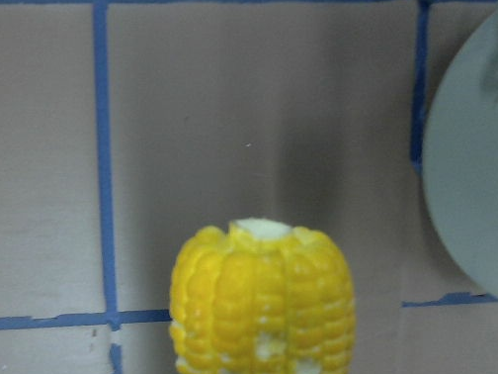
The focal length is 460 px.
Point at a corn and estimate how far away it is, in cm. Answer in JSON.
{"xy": [262, 307], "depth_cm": 10.0}
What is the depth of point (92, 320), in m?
0.360
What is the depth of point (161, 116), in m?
0.342
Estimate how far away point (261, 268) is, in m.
0.102
